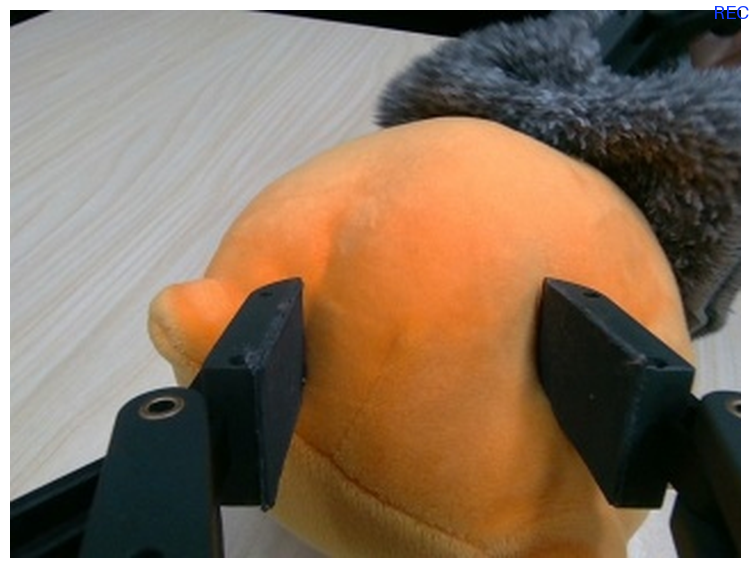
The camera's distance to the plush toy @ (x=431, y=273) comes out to 9 cm.
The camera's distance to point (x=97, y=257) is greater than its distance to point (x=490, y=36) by 8 cm.
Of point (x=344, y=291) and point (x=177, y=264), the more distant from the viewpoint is point (x=177, y=264).
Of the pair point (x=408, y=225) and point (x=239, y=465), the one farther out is point (x=408, y=225).
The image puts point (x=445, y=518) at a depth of 9 cm.
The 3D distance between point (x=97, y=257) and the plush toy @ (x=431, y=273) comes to 20 cm.
